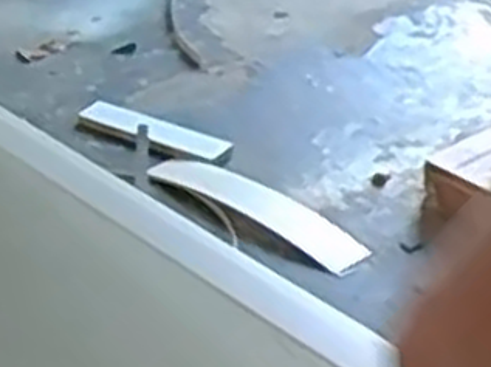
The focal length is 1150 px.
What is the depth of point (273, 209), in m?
1.468
